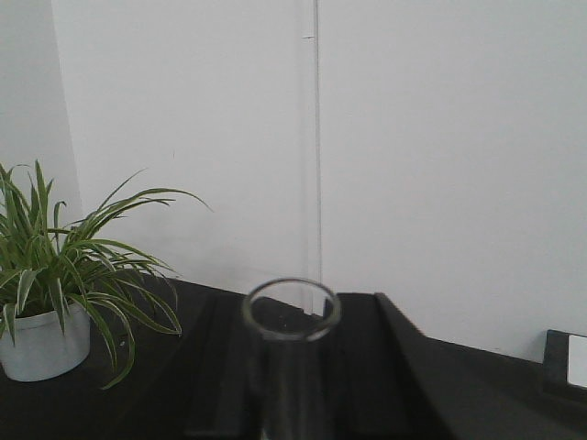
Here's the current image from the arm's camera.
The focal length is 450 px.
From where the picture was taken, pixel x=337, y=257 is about 0.94 metres away.
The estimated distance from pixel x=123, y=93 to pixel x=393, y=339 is 1.12 metres.
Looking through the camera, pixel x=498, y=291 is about 0.81 metres away.
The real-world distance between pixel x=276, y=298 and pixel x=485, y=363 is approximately 0.81 metres.
